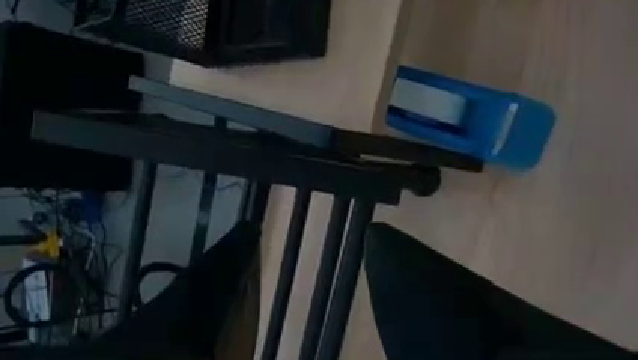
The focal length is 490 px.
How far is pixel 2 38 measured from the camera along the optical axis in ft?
5.281

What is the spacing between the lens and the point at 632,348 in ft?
1.037

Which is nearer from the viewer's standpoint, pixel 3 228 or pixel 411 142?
pixel 411 142

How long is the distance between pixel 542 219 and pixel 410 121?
111 mm

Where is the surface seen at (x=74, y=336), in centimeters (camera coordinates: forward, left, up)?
(216.1, 113.3, -72.5)

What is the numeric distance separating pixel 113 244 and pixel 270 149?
6.823 feet

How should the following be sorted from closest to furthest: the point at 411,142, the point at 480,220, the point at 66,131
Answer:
the point at 66,131
the point at 411,142
the point at 480,220

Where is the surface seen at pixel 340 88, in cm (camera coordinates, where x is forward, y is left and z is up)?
(26.9, -1.1, 5.1)

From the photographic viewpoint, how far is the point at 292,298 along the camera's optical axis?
18.96 inches

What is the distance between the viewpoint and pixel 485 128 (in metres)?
0.324

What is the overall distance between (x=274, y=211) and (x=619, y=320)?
0.295 metres

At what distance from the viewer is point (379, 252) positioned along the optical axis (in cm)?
9.6

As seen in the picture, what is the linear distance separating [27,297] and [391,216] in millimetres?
2265

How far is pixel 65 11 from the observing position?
2319 mm

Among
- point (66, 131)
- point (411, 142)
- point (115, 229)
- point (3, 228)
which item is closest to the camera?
point (66, 131)

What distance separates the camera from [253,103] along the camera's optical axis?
0.313m

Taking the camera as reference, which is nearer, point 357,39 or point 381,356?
point 357,39

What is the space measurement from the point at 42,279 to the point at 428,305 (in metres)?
2.400

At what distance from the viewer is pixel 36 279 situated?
82.20 inches

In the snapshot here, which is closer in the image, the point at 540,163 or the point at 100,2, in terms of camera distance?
the point at 100,2

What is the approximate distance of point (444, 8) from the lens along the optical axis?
0.398 meters

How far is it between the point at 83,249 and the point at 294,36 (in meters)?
2.244

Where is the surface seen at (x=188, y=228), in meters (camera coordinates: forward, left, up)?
(1.756, 0.482, -0.176)
